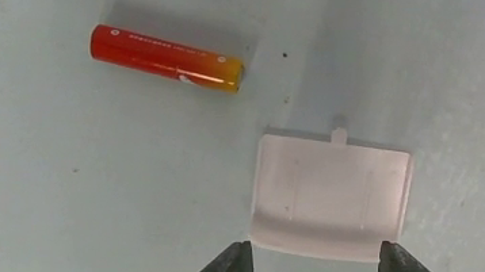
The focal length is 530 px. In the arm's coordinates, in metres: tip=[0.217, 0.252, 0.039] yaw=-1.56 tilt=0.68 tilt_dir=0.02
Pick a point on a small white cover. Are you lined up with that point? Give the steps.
Small white cover: at (329, 199)
Spot straight below the gripper: (316, 231)
Offset right in the image ≈ 0.004 m
Offset up in the image ≈ 0.011 m
Image right, in the arm's axes = (cos(yaw), sin(yaw)) = (cos(-1.56), sin(-1.56)) = (0.011, -1.000)
Image up, in the arm's axes = (-sin(yaw), cos(yaw)) = (1.000, 0.011)
Move = offset right · image right + offset up · image up = 0.004 · (0.011, -1.000) + 0.011 · (1.000, 0.011) = (0.011, -0.004) m
Target = tip + move = (0.217, 0.252) + (0.011, -0.004) = (0.228, 0.248) m
Distance to move = √(0.011² + (-0.004)²) = 0.012 m
Lined up (within 0.02 m)? 0.012 < 0.02, so yes
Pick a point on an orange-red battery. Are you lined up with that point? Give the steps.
Orange-red battery: at (118, 46)
Spot straight below the gripper: (316, 231)
Offset right in the image ≈ -0.055 m
Offset up in the image ≈ 0.058 m
Image right, in the arm's axes = (cos(yaw), sin(yaw)) = (cos(-1.56), sin(-1.56)) = (0.011, -1.000)
Image up, in the arm's axes = (-sin(yaw), cos(yaw)) = (1.000, 0.011)
Move = offset right · image right + offset up · image up = -0.055 · (0.011, -1.000) + 0.058 · (1.000, 0.011) = (0.057, 0.056) m
Target = tip + move = (0.217, 0.252) + (0.057, 0.056) = (0.274, 0.308) m
Distance to move = √(0.057² + 0.056²) = 0.080 m
Lined up (within 0.02 m)? 0.080 ≥ 0.02, so no
